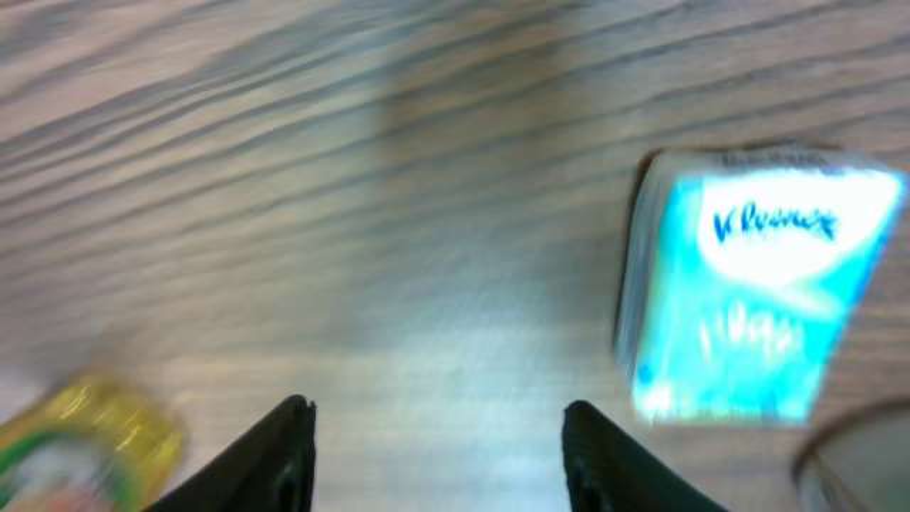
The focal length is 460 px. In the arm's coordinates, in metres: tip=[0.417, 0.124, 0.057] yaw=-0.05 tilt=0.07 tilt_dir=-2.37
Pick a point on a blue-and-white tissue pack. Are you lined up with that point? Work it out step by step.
Blue-and-white tissue pack: at (762, 221)
Spot straight below the gripper: (461, 276)
Offset right in the image ≈ 0.069 m
Offset up in the image ≈ 0.034 m
Image right, in the arm's axes = (cos(yaw), sin(yaw)) = (cos(-0.05), sin(-0.05)) = (0.999, -0.050)
Image up, in the arm's axes = (-sin(yaw), cos(yaw)) = (0.050, 0.999)
Move = offset right · image right + offset up · image up = 0.069 · (0.999, -0.050) + 0.034 · (0.050, 0.999) = (0.071, 0.031) m
Goal = tip + move = (0.417, 0.124) + (0.071, 0.031) = (0.488, 0.155) m
Distance to move = √(0.071² + 0.031²) = 0.077 m
Lined up (within 0.02 m)? 0.077 ≥ 0.02, so no
